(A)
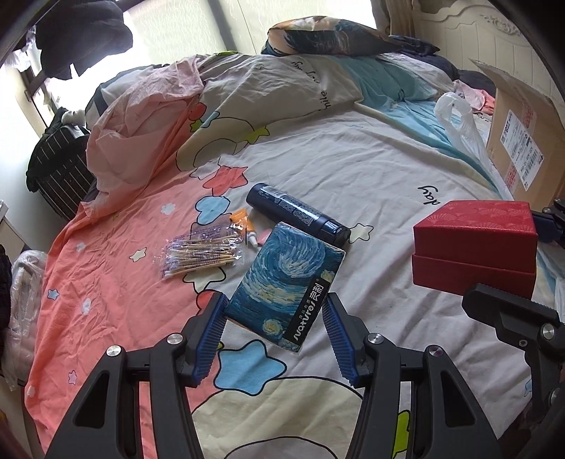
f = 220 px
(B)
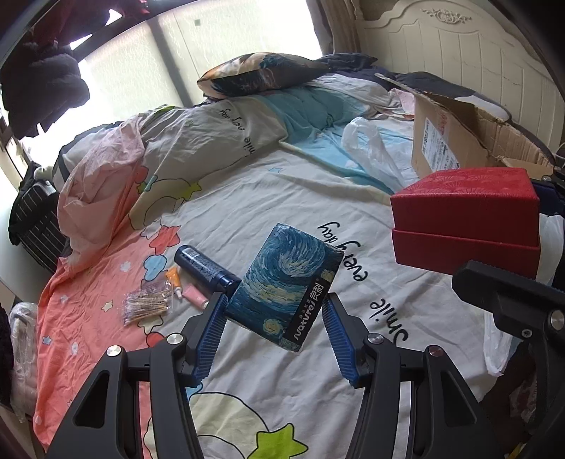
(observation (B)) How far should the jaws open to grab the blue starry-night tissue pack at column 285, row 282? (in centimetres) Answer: 4.4 cm.
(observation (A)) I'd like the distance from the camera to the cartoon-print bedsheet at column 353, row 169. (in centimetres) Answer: 29.4 cm.
